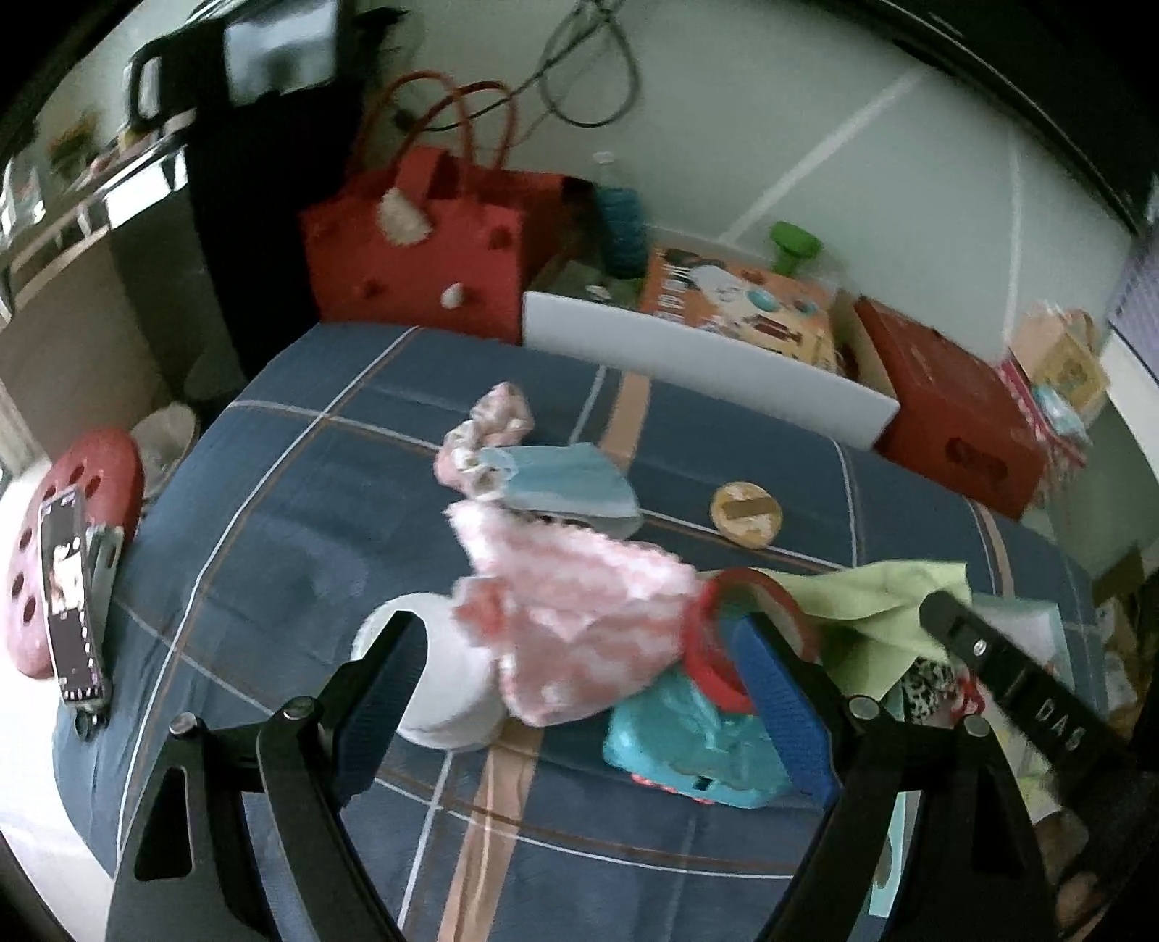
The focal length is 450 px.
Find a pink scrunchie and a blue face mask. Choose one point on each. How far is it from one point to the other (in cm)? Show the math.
Pink scrunchie: at (493, 421), depth ~ 29.5 cm
Blue face mask: at (566, 479), depth ~ 26.8 cm
Gap in the image plane ~ 6.4 cm
Depth gap = 29.5 - 26.8 = 2.7 cm
Straight-line distance = sqrt(gap in the image plane**2 + depth gap**2) = sqrt(6.4**2 + 2.7**2) = 6.9 cm
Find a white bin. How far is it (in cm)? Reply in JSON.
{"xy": [710, 363], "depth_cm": 39.8}
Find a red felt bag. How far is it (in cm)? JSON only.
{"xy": [428, 247], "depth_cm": 39.3}
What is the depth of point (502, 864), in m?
0.16
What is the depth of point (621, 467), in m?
0.32
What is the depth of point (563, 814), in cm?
18.3
